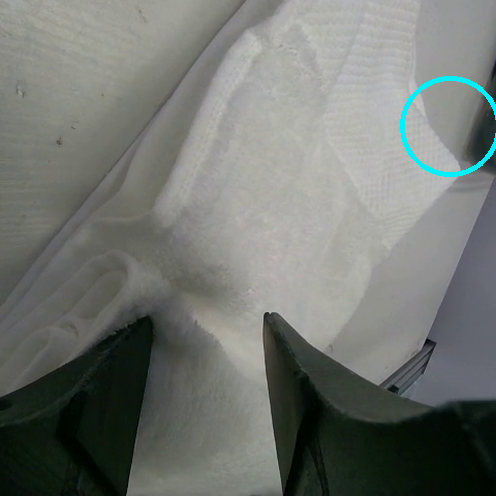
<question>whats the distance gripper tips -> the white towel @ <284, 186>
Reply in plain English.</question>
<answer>The distance separating the white towel @ <284, 186> from the fingertips is 0.079 m.</answer>
